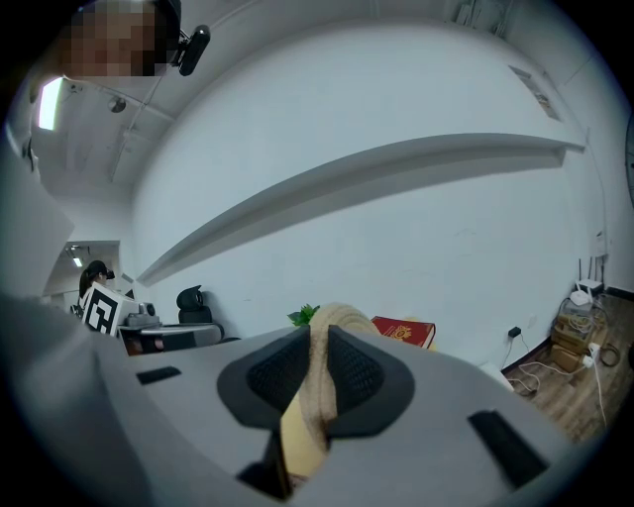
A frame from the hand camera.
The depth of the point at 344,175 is 67.7 centimetres.
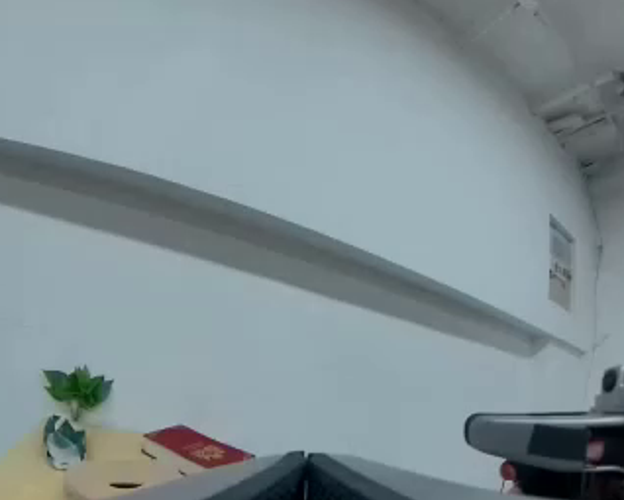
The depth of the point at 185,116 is 86.0 centimetres.
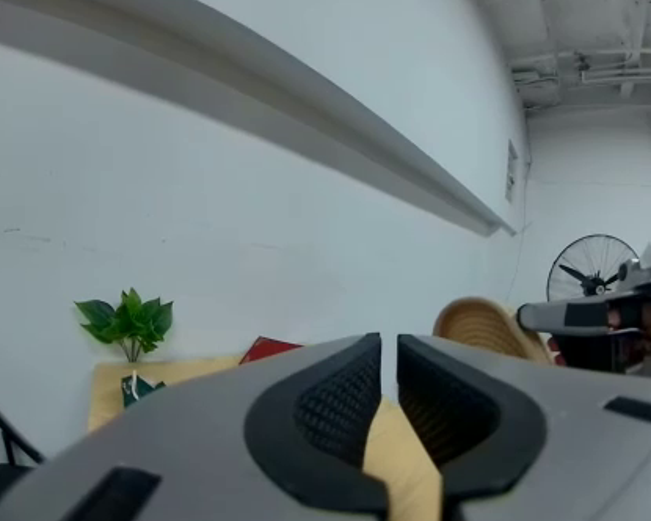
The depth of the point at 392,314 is 110.4 centimetres.
